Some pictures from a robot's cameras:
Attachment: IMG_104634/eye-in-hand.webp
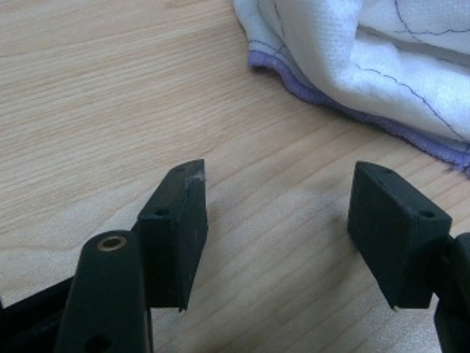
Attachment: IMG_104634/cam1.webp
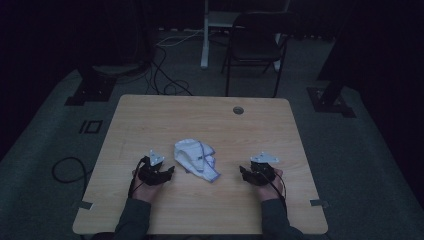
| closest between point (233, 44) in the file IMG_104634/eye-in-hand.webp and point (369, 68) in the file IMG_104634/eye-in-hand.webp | point (369, 68) in the file IMG_104634/eye-in-hand.webp |
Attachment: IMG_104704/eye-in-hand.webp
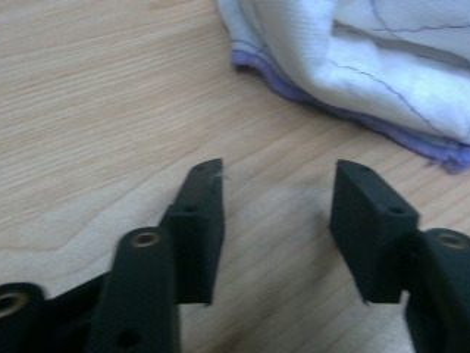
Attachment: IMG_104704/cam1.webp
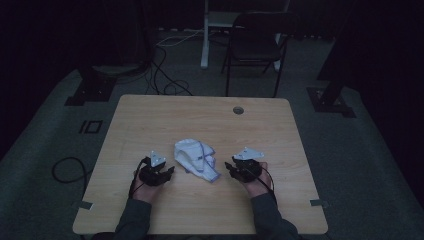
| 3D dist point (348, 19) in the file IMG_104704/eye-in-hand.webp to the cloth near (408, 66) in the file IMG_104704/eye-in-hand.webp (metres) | 0.03 |
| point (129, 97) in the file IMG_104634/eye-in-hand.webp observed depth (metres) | 0.14 |
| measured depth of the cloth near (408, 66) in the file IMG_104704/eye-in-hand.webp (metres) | 0.11 |
